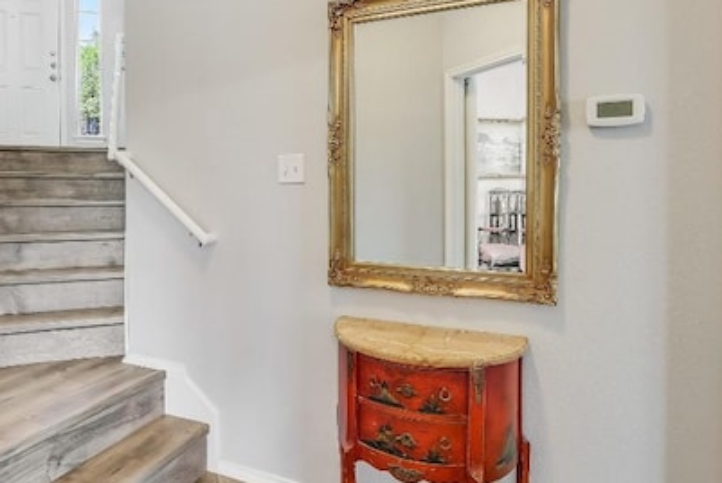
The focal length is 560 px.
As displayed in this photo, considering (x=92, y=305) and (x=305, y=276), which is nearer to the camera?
(x=305, y=276)

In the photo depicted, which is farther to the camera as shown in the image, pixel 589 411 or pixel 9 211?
pixel 9 211

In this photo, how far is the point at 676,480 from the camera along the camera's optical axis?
1.71 m

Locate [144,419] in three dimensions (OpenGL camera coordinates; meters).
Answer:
(-0.87, -0.71, -2.22)

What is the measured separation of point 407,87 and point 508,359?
35.7 inches

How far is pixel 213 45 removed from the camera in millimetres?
2158

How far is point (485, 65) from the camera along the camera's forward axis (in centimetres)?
177

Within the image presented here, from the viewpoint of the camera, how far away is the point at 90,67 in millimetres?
4738

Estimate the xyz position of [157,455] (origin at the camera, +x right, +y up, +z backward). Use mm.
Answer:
(-735, -763, -2008)

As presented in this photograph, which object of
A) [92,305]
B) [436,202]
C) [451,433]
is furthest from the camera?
[92,305]

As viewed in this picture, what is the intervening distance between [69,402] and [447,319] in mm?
1327

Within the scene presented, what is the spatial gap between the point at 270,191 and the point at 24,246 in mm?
1337

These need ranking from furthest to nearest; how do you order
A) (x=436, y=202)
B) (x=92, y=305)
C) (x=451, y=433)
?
(x=92, y=305), (x=436, y=202), (x=451, y=433)

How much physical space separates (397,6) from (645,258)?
3.50 ft

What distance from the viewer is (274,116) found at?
206 cm

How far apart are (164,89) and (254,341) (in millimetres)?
1111

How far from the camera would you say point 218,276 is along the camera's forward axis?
223 centimetres

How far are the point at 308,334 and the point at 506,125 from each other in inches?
39.4

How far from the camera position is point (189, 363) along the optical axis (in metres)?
2.32

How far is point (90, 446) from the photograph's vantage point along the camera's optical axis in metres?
1.92

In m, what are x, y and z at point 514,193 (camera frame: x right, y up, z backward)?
(0.46, 0.15, -1.77)

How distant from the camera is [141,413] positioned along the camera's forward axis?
7.22ft

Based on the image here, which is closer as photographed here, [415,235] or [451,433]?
[451,433]
